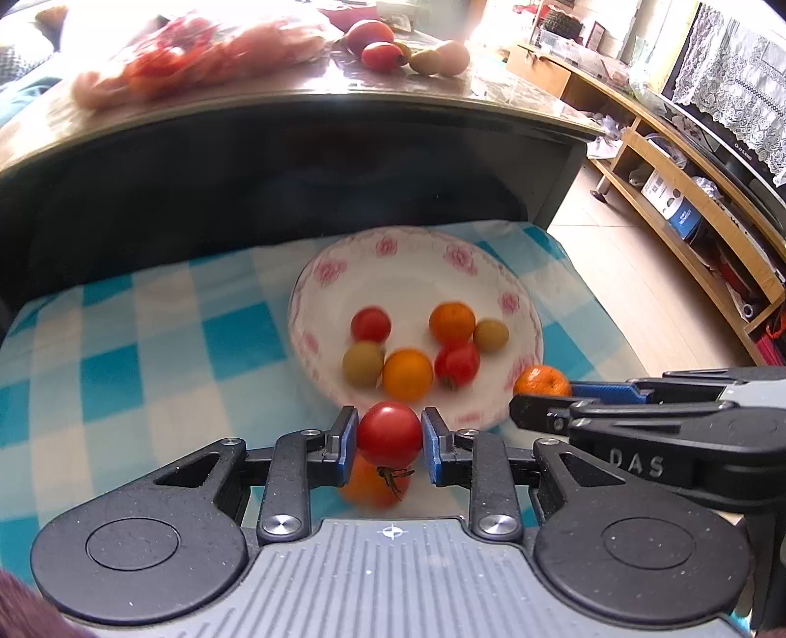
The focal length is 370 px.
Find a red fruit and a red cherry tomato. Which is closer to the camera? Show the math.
Red fruit: pixel (457, 364), depth ~ 23.2 cm
Red cherry tomato: pixel (388, 430), depth ~ 13.9 cm
Depths: 13.9 < 23.2
Closer: red cherry tomato
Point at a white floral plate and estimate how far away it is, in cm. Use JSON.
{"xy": [405, 271], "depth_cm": 30.1}
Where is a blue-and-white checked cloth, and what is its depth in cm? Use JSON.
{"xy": [121, 375], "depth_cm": 21.2}
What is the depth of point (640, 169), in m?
0.956
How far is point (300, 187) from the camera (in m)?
0.268
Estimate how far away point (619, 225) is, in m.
1.026
